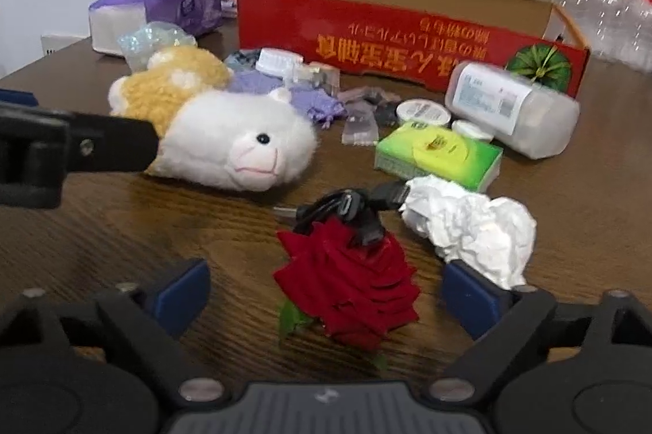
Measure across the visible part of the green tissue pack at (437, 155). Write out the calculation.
Actual size ≈ 7.6 cm
Opposite edges: (378, 144), (500, 167)
Size in the image = √((500 - 378)² + (167 - 144)²) = 124 px
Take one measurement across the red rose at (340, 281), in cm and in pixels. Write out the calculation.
Actual size ≈ 4.5 cm
Opposite edges: (300, 310), (397, 241)
Size in the image = √((397 - 300)² + (310 - 241)²) = 119 px
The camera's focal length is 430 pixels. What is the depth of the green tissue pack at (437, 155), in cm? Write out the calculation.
Distance = focal length × actual size / size in the image = 430 × 7.6 / 124 = 26.4 cm
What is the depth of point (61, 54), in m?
0.45
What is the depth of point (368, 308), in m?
0.14
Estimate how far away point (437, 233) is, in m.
0.19
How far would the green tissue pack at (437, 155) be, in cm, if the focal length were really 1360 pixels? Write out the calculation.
Distance = focal length × actual size / size in the image = 1360 × 7.6 / 124 = 83.4 cm
